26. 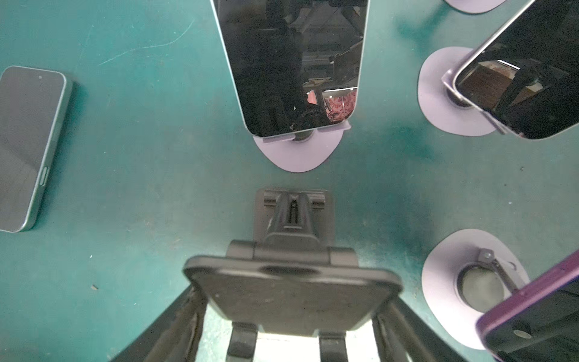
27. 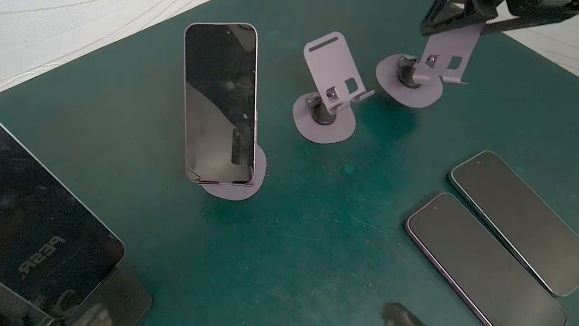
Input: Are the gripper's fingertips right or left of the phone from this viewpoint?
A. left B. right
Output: A
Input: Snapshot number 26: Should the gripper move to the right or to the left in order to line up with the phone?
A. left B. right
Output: B
